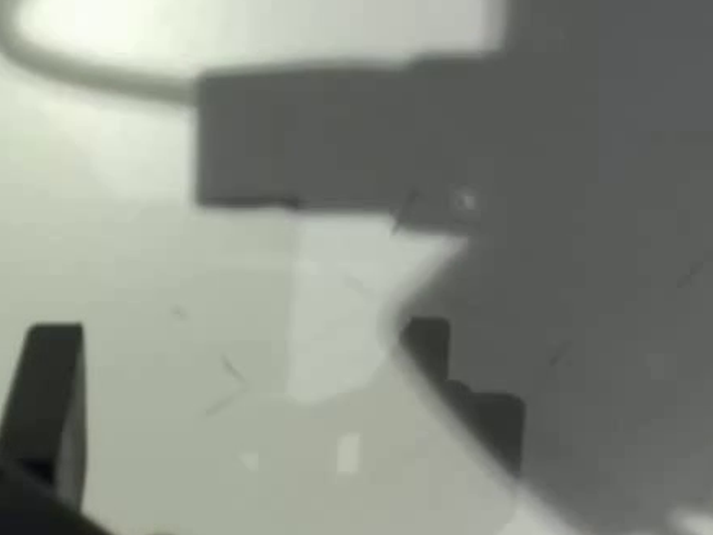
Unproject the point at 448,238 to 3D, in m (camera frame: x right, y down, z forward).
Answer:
(0.019, -0.006, 0.260)

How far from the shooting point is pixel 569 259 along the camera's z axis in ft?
0.858

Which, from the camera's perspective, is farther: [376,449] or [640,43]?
[376,449]

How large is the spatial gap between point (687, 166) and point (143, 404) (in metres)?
0.127

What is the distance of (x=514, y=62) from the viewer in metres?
0.248

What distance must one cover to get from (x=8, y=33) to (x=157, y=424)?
94 millimetres

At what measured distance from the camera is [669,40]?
24.7cm

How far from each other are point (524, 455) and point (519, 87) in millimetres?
83

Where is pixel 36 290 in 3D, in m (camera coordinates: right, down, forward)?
(-0.071, 0.005, 0.261)

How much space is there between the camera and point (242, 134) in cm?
25.1

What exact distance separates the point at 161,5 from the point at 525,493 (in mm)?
135

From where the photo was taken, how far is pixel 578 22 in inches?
9.66

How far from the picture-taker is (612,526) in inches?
11.11

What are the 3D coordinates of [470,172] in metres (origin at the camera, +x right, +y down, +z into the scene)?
(0.023, -0.020, 0.255)

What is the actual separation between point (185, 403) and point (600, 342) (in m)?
0.091

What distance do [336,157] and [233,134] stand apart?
22mm

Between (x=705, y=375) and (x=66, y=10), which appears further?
(x=705, y=375)

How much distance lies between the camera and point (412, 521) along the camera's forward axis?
11.07 inches

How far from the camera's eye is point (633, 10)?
0.804 ft

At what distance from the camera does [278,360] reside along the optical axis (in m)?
0.268
